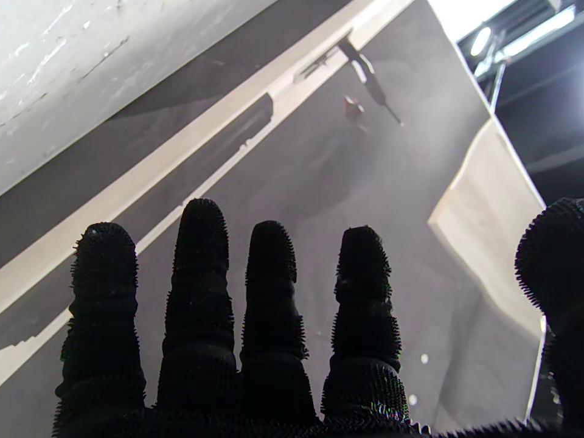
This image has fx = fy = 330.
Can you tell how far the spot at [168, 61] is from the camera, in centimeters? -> 48.8 centimeters
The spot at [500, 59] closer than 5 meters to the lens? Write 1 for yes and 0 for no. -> 1
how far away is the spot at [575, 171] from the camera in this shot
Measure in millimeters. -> 2961 millimeters
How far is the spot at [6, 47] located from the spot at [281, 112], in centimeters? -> 48.6 centimeters
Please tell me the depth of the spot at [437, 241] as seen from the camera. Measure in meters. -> 0.852 meters
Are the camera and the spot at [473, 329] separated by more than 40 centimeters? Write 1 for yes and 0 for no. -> 1
